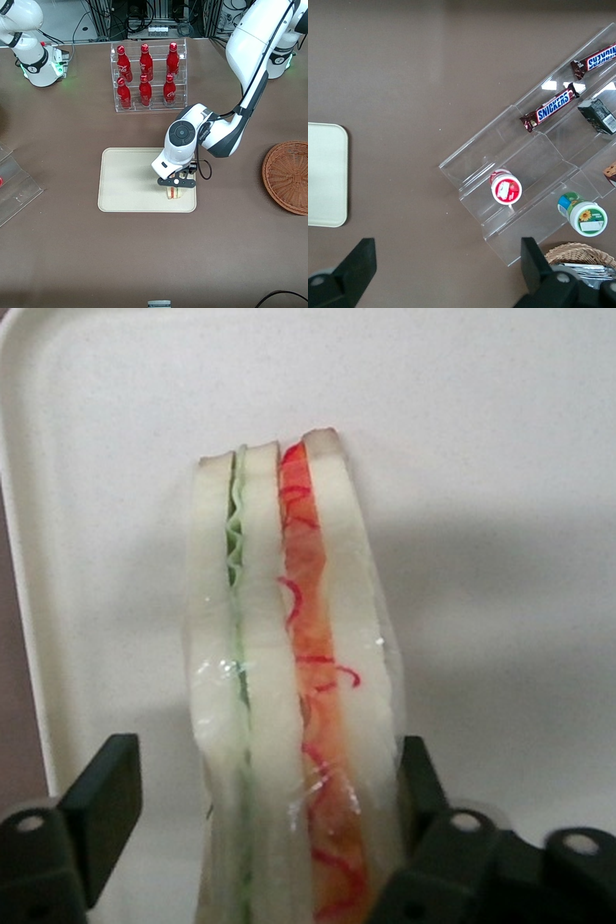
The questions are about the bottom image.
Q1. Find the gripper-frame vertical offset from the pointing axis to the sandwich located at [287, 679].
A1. up by 2.9 centimetres

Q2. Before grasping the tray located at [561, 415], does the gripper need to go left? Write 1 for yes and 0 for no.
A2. 0

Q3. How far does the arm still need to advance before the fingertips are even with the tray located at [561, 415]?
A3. 5.5 centimetres

